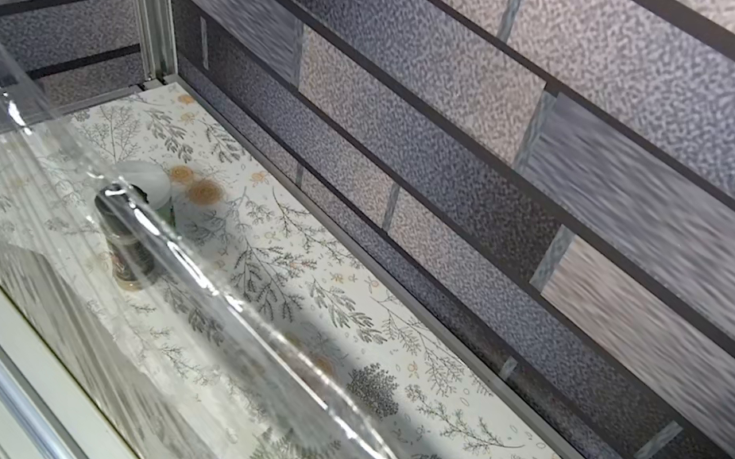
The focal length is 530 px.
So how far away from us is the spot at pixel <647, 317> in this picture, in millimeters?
Approximately 433 millimeters.
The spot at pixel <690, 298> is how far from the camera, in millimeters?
Approximately 397 millimeters.
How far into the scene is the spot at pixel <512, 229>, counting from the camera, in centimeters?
Approximately 50.1 centimeters.
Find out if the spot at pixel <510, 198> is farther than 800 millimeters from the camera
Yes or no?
No.
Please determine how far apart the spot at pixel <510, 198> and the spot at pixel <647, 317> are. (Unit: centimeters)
Approximately 15.5 centimeters.
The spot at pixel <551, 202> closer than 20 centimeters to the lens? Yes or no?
No.
